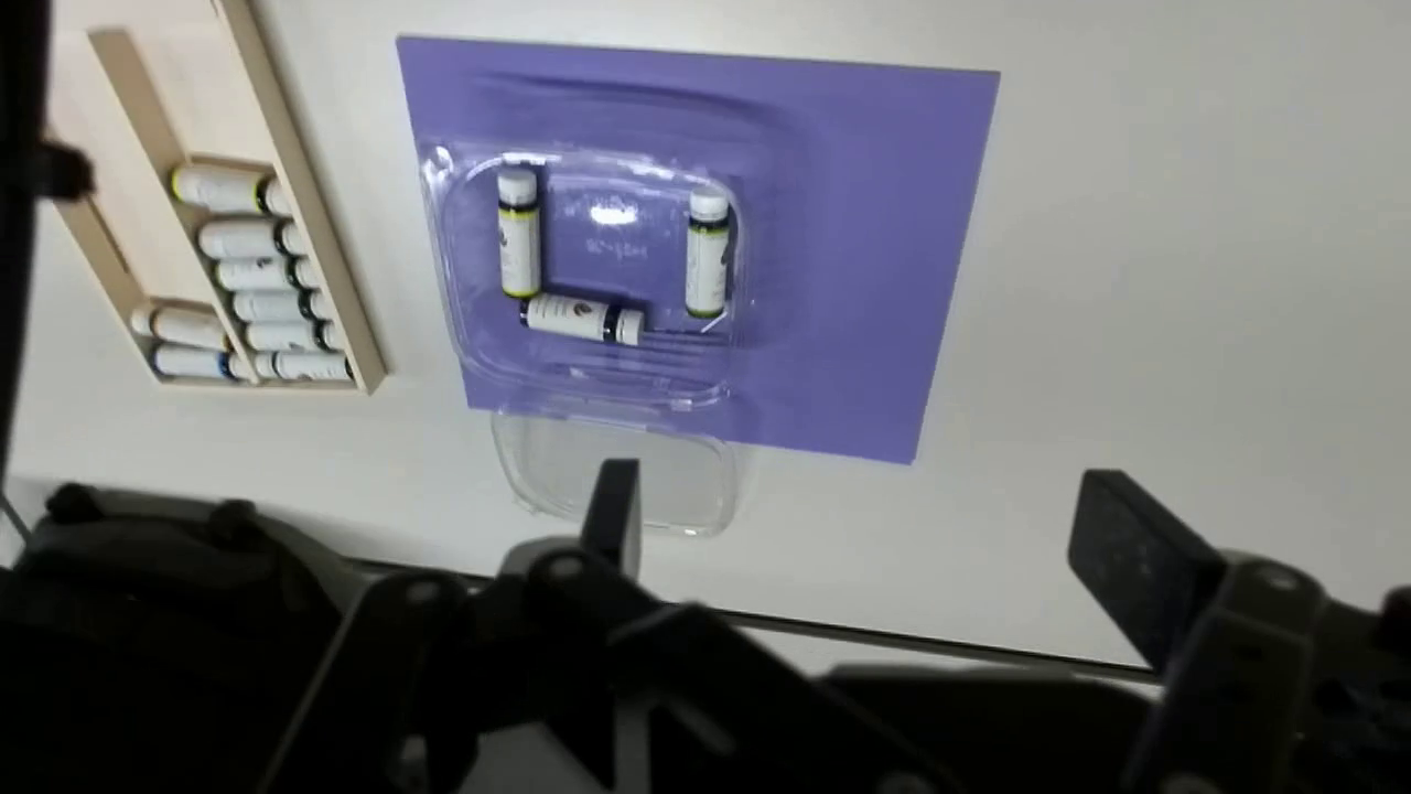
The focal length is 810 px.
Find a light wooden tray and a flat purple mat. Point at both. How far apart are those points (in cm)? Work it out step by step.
Light wooden tray: at (205, 82), depth ≈ 49.2 cm
Flat purple mat: at (871, 254), depth ≈ 48.2 cm
Gap across the image ≈ 41.6 cm
Depth gap = 49.2 - 48.2 = 1.0 cm
Straight-line distance = sqrt(gap across the image^2 + depth gap^2) = sqrt(41.6^2 + 1.0^2) = 41.6 cm
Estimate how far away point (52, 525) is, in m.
0.719
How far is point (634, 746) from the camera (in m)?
0.098
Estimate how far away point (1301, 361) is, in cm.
48.1
